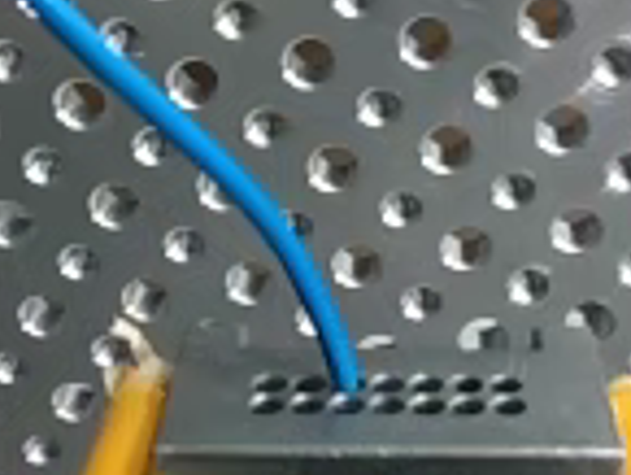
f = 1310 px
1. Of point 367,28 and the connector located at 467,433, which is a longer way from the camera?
point 367,28
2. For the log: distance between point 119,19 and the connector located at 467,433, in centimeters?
about 11.9 centimeters
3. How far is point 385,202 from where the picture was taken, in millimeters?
about 232 millimeters
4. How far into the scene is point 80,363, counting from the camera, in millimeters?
about 252 millimeters
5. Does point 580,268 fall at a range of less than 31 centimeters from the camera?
yes
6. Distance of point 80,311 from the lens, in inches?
about 9.7 inches
